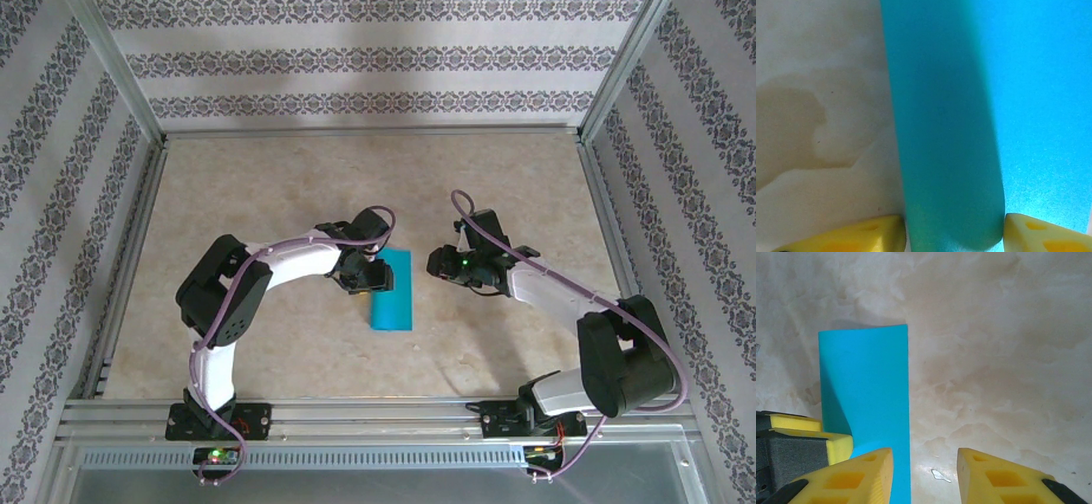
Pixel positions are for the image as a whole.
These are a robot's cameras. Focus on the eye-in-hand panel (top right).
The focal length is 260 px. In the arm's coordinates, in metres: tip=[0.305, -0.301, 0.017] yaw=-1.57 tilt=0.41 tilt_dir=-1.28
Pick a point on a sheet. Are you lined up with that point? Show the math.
Sheet: at (1047, 101)
Going straight down, the gripper lands at: (951, 225)
Offset right in the image ≈ 0.036 m
Offset up in the image ≈ 0.042 m
Image right, in the arm's axes = (cos(yaw), sin(yaw)) = (cos(-1.57), sin(-1.57)) = (0.001, -1.000)
Image up, in the arm's axes = (-sin(yaw), cos(yaw)) = (1.000, 0.001)
Move = offset right * image right + offset up * image up = 0.036 * (0.001, -1.000) + 0.042 * (1.000, 0.001) = (0.042, -0.036) m
Goal = tip + move = (0.305, -0.301) + (0.042, -0.036) = (0.347, -0.337) m
Distance to move = sqrt(0.042^2 + (-0.036)^2) = 0.055 m
Lined up (within 0.02 m)? 0.055 >= 0.02, so no
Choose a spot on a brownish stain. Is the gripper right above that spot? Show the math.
Brownish stain: at (787, 127)
Going straight down, the gripper lands at: (951, 225)
Offset right in the image ≈ -0.045 m
Offset up in the image ≈ 0.041 m
Image right, in the arm's axes = (cos(yaw), sin(yaw)) = (cos(-1.57), sin(-1.57)) = (0.001, -1.000)
Image up, in the arm's axes = (-sin(yaw), cos(yaw)) = (1.000, 0.001)
Move = offset right * image right + offset up * image up = -0.045 * (0.001, -1.000) + 0.041 * (1.000, 0.001) = (0.041, 0.045) m
Goal = tip + move = (0.305, -0.301) + (0.041, 0.045) = (0.346, -0.256) m
Distance to move = sqrt(0.041^2 + 0.045^2) = 0.061 m
Lined up (within 0.02 m)? 0.061 >= 0.02, so no
